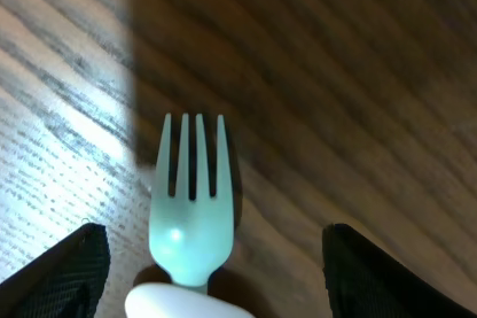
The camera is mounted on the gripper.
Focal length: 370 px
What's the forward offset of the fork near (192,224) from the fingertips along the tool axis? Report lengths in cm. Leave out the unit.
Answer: 1.5
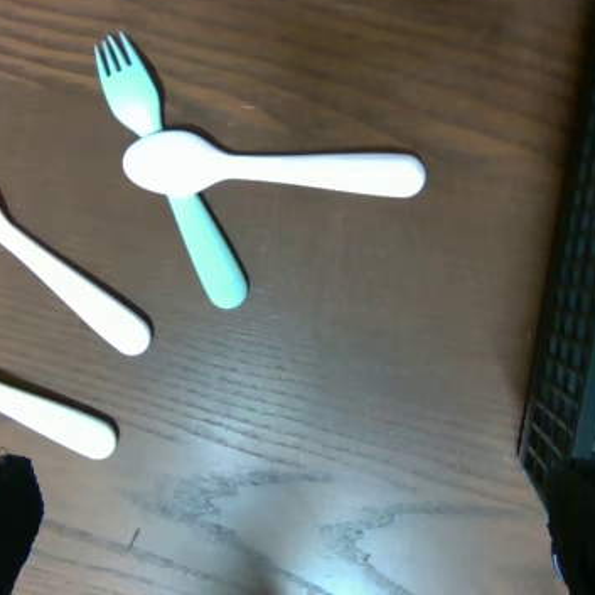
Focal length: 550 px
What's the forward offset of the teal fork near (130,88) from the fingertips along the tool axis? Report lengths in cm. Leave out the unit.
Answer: 23.5
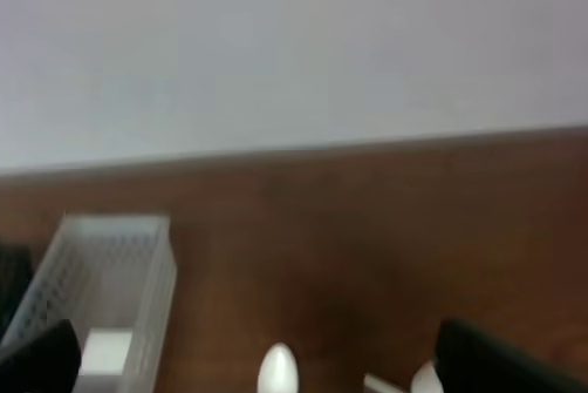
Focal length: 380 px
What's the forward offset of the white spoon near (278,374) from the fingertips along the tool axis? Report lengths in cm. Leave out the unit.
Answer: 19.7
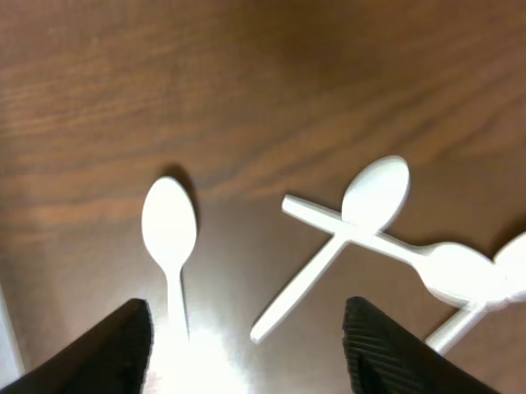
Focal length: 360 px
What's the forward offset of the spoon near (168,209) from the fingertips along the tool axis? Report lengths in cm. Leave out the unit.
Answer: 15.8
